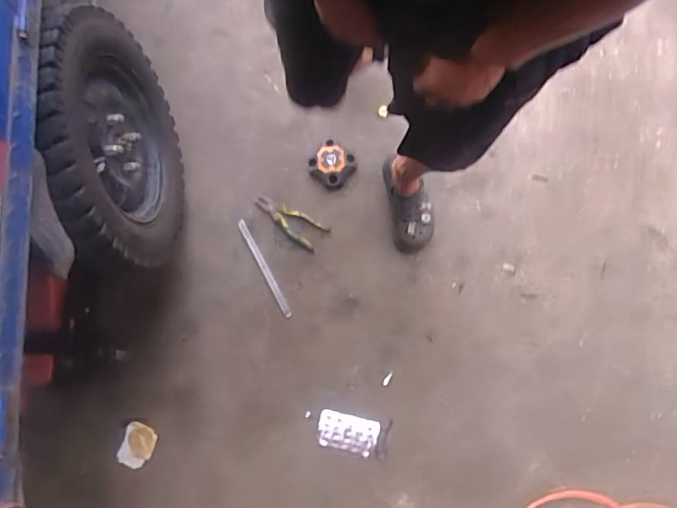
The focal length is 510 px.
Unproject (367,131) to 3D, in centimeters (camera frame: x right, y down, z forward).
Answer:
(7.4, -31.5, 131.5)

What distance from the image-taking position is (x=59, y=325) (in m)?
1.13

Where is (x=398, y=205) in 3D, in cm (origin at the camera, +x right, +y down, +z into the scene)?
(14.9, -12.1, 127.1)

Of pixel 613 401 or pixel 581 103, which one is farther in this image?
pixel 581 103

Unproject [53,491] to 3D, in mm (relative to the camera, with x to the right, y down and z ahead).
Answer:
(-594, 495, 1085)

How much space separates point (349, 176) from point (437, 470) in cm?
73.4

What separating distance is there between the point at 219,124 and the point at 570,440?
1158 millimetres

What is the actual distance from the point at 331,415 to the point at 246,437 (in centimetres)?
19.9

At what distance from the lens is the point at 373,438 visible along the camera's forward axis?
1.19 meters

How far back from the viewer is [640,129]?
129.8 cm

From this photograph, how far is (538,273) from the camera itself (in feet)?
4.00

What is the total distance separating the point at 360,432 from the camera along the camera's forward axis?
119.2 centimetres

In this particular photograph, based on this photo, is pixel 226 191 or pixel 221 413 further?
pixel 226 191

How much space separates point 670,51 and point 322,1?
1140 millimetres

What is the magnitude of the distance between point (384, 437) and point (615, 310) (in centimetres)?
62.0

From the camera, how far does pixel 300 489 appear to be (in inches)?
45.52

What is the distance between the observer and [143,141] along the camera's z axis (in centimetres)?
112.2

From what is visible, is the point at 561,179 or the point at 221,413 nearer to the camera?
the point at 221,413

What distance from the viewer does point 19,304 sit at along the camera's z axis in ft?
2.11

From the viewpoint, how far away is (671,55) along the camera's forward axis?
1.31 m

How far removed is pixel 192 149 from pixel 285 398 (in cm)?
67.3
